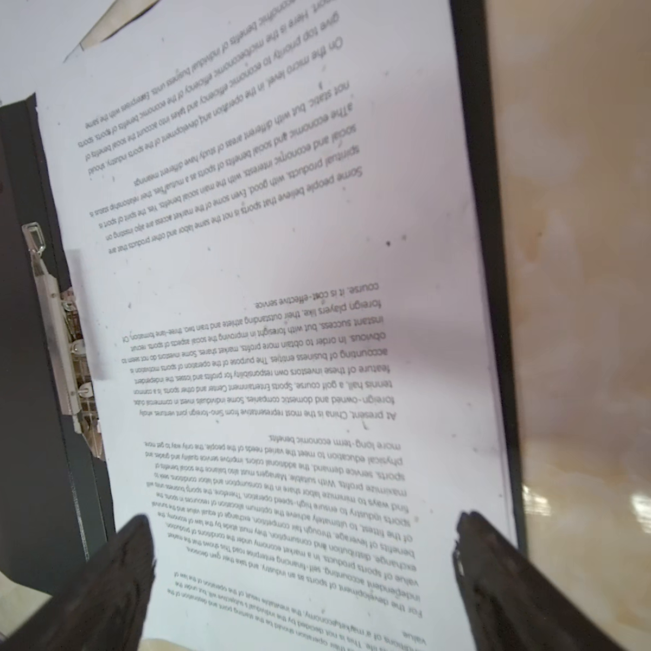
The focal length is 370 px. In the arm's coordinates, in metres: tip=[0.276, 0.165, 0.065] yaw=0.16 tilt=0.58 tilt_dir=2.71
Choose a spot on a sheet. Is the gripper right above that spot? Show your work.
Sheet: pixel (254, 136)
Where the gripper would land: (364, 448)
Offset right in the image ≈ -0.046 m
Offset up in the image ≈ 0.111 m
Image right, in the arm's axes = (cos(yaw), sin(yaw)) = (cos(0.16), sin(0.16)) = (0.987, 0.159)
Image up, in the arm's axes = (-sin(yaw), cos(yaw)) = (-0.159, 0.987)
Move = offset right × image right + offset up × image up = -0.046 × (0.987, 0.159) + 0.111 × (-0.159, 0.987) = (-0.063, 0.102) m
New position = tip + move = (0.276, 0.165) + (-0.063, 0.102) = (0.213, 0.267) m
Length of the move = √((-0.063)² + 0.102²) = 0.120 m
Lined up (within 0.02 m)? 0.120 ≥ 0.02, so no
